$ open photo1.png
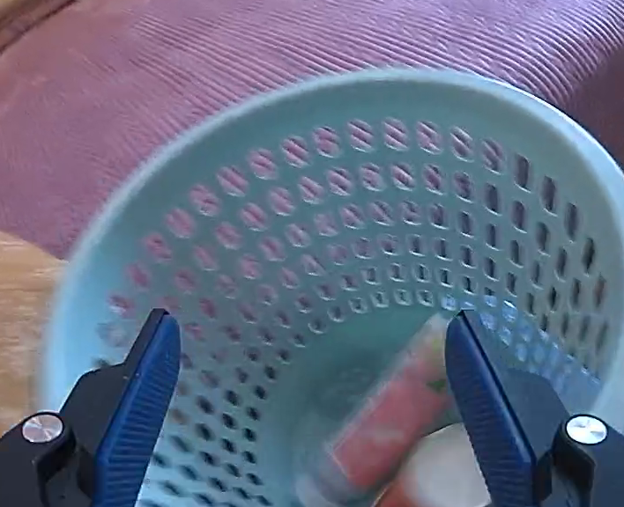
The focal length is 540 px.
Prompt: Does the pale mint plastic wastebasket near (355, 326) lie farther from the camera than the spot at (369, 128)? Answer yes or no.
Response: Yes.

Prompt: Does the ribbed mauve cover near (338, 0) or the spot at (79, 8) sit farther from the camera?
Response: The spot at (79, 8).

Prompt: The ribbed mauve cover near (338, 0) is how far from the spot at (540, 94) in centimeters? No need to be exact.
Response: About 37cm.

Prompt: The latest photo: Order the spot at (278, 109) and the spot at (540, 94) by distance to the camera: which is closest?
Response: The spot at (278, 109).

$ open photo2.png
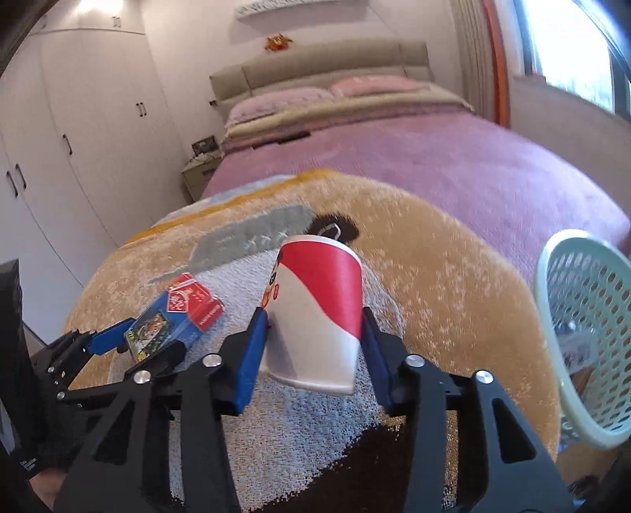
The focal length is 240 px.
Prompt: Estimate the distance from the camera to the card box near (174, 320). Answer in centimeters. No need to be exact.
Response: About 15cm.

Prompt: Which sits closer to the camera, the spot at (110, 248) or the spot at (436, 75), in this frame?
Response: The spot at (110, 248).

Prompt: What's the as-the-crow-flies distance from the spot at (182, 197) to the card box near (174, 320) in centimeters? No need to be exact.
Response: About 207cm.

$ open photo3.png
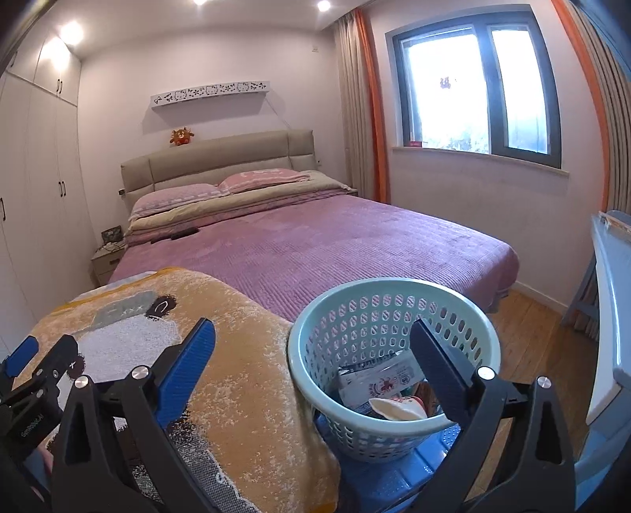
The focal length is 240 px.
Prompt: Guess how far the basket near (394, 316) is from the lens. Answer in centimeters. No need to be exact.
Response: About 40cm.

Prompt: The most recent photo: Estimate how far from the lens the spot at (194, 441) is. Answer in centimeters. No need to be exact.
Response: About 14cm.

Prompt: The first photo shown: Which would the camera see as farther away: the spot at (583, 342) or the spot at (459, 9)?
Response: The spot at (459, 9).

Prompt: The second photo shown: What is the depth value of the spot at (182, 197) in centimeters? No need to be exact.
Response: About 185cm.

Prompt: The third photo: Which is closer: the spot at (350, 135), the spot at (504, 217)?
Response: The spot at (504, 217).

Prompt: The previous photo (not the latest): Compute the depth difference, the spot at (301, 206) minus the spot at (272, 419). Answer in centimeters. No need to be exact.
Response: About 13cm.

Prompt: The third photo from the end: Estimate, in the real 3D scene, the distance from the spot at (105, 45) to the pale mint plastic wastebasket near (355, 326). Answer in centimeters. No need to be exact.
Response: About 84cm.

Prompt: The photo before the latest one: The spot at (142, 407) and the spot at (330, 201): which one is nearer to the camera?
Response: The spot at (142, 407).

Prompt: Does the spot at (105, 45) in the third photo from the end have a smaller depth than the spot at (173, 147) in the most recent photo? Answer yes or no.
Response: Yes.

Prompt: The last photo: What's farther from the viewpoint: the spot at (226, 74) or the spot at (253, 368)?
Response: The spot at (226, 74).

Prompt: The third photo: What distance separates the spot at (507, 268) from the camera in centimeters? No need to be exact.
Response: About 84cm.

